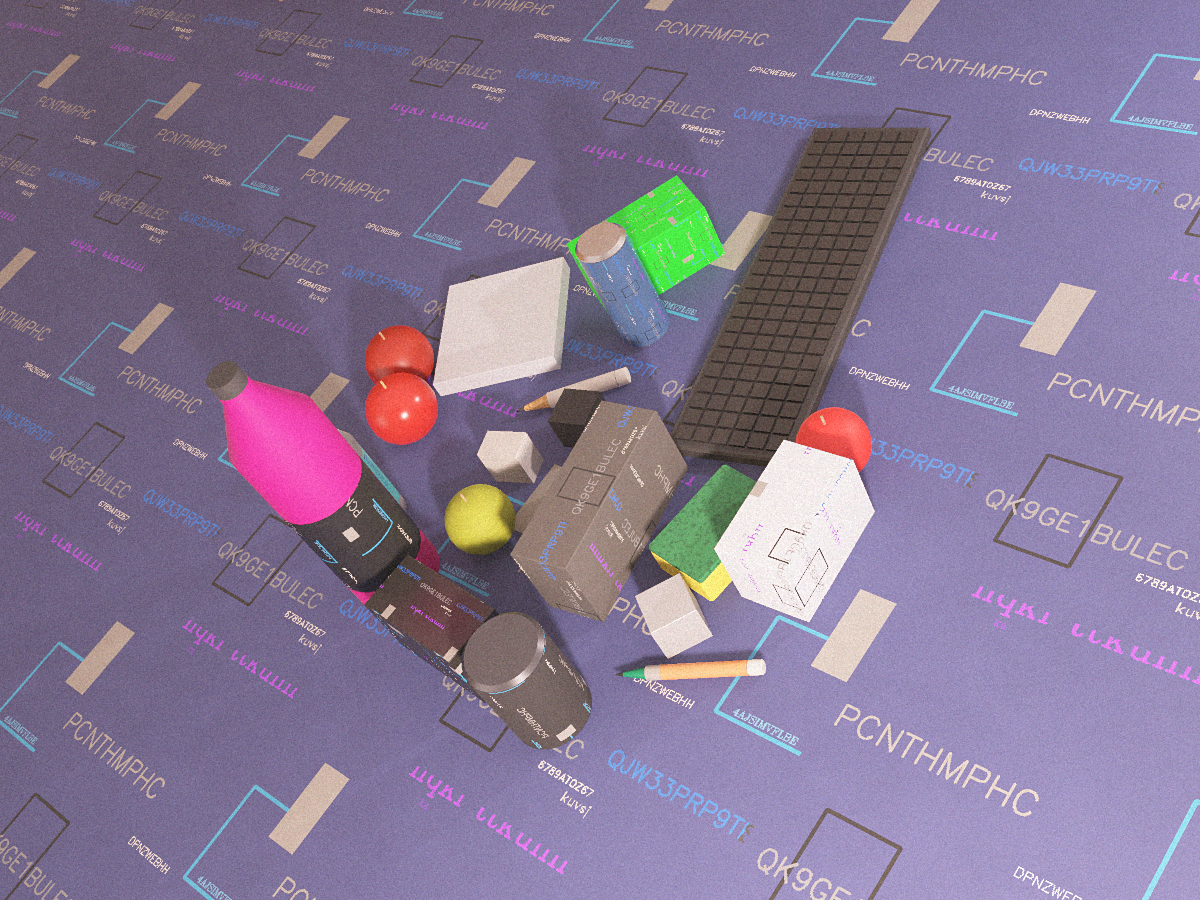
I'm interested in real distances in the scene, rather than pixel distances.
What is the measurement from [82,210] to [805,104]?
1.085 meters

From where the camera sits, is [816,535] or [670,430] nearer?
[816,535]

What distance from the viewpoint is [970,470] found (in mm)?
1239

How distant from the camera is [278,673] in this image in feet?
4.593

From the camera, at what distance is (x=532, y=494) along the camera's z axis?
4.645 ft

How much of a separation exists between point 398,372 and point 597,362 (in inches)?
8.38

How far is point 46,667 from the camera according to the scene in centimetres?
153.1

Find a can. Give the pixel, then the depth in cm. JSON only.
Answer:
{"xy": [527, 680], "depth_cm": 115.2}

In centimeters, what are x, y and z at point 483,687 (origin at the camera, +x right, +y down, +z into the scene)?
(-9.3, 18.9, 115.7)

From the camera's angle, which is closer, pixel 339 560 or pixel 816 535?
pixel 816 535

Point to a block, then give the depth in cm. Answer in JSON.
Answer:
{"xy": [510, 456], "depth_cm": 139.5}

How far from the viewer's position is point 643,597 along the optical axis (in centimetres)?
123.4

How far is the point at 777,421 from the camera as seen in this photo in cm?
133.1

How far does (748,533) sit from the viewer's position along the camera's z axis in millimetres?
1189

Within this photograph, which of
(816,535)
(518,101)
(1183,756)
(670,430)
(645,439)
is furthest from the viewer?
(518,101)

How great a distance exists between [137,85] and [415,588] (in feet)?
4.314

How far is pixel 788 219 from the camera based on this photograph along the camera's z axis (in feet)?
4.893

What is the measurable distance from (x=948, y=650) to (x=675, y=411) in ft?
1.270

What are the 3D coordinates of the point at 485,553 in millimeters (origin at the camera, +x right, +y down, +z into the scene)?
(-108, 98, 1368)
